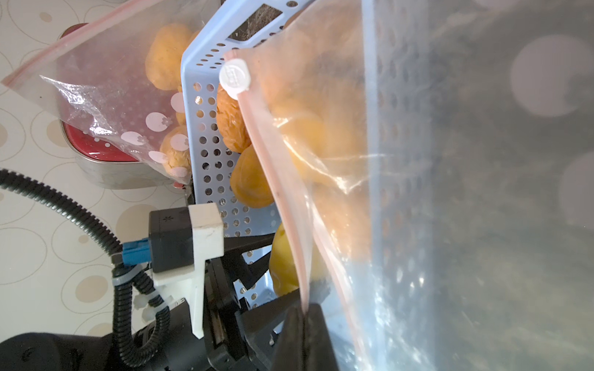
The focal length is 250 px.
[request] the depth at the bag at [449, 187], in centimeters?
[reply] 15.8 cm
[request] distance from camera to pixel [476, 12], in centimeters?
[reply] 13.4 cm
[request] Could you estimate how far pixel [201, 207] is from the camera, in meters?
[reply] 0.173 m
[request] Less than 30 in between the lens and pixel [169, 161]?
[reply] yes
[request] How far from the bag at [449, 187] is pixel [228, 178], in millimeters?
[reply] 250 mm
